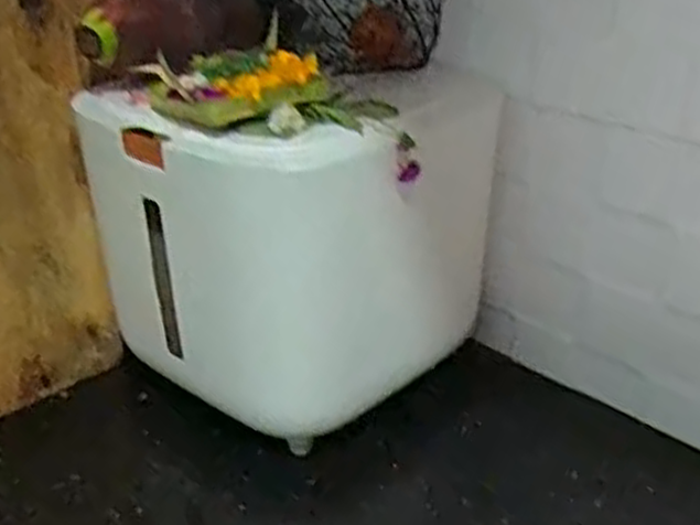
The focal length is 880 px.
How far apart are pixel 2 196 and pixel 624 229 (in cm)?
47.9

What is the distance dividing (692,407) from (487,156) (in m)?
0.238

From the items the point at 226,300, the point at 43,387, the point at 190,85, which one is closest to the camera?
the point at 190,85

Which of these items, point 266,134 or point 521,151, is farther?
point 521,151

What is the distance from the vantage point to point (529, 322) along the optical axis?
725 millimetres

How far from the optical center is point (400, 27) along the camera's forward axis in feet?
2.239

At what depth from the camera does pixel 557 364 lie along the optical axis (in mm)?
714

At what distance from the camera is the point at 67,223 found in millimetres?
728

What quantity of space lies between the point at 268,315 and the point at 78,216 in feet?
0.668

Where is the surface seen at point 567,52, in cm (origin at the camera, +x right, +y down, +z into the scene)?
(15.9, -15.3, 64.5)

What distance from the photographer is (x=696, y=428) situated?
0.645 meters

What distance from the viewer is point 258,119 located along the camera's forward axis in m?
0.570

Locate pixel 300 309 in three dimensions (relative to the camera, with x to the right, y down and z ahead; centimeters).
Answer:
(-3.5, 3.3, 62.8)

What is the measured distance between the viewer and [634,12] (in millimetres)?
604

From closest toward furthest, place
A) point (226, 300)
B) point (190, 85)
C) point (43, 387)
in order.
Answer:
1. point (190, 85)
2. point (226, 300)
3. point (43, 387)

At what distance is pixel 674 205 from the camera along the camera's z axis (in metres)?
0.618

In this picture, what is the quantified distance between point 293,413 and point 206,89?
0.794ft

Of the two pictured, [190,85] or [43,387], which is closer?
[190,85]

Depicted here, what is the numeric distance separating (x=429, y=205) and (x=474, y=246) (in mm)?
105

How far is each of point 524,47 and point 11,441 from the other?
0.522 meters

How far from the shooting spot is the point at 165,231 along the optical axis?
617 mm

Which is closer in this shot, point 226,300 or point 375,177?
point 375,177

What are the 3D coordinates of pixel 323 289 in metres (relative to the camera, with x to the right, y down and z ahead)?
(-0.019, 0.019, 0.621)
